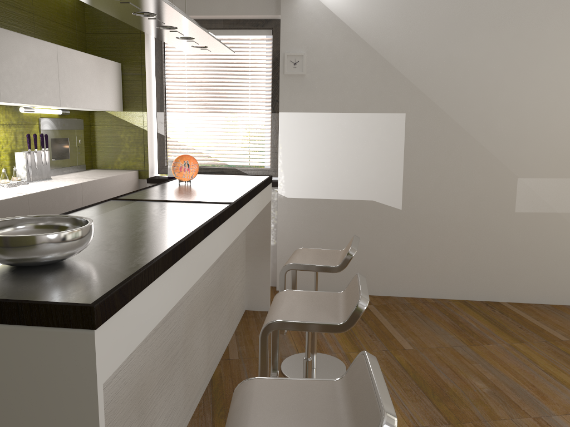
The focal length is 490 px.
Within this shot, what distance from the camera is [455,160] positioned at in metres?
4.27

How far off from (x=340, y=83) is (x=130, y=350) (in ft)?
11.3

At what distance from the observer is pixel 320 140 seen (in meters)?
4.36

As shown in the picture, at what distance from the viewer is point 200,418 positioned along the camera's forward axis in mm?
2592

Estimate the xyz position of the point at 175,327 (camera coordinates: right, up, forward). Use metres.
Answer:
(-0.50, -0.53, 2.28)

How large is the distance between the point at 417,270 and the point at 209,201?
101 inches

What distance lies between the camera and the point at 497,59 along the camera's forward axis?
13.4ft

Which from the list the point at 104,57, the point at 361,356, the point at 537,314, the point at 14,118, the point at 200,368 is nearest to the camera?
the point at 361,356

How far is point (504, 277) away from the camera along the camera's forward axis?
4395mm

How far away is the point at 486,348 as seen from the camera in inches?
137

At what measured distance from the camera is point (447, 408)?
272 centimetres

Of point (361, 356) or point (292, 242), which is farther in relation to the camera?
point (292, 242)

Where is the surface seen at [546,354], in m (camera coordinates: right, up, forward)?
(1.81, -0.97, 3.41)

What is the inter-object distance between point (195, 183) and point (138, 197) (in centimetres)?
72

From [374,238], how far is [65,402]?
3.60 metres

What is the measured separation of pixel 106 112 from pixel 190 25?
8.44ft

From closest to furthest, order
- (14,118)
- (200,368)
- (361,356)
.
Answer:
(361,356)
(200,368)
(14,118)

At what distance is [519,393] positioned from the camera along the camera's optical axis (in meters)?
2.90

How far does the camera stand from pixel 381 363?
323cm

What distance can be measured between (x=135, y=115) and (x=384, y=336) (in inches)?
116

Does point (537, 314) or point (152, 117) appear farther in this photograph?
point (152, 117)

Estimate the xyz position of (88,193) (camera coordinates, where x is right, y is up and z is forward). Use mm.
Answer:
(-1490, 154, 3738)

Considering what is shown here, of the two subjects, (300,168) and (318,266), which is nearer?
(318,266)
